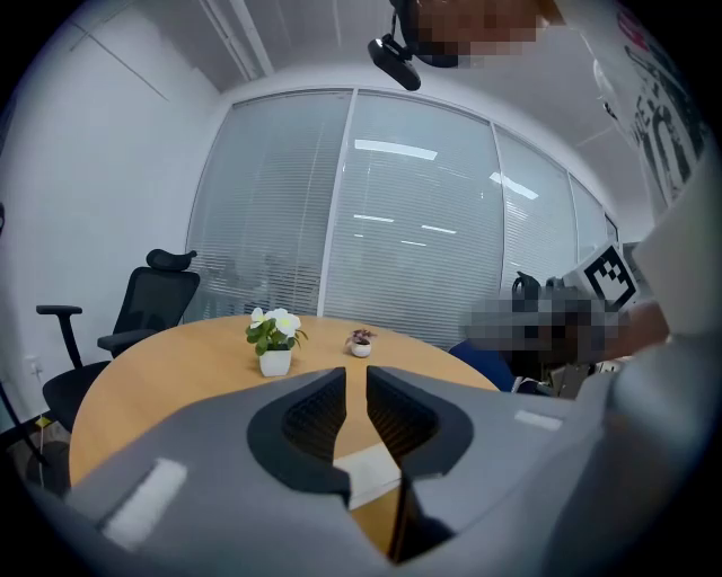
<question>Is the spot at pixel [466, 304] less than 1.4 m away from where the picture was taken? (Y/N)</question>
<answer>Y.</answer>
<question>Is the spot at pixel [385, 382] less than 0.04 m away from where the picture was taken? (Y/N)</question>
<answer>N.</answer>
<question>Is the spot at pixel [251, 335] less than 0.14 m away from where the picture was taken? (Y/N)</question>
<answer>N.</answer>
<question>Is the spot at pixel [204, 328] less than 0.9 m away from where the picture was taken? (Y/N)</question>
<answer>Y.</answer>
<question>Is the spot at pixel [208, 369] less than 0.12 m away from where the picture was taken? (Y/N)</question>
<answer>N.</answer>
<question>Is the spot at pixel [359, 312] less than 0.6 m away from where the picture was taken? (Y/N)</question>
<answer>N.</answer>
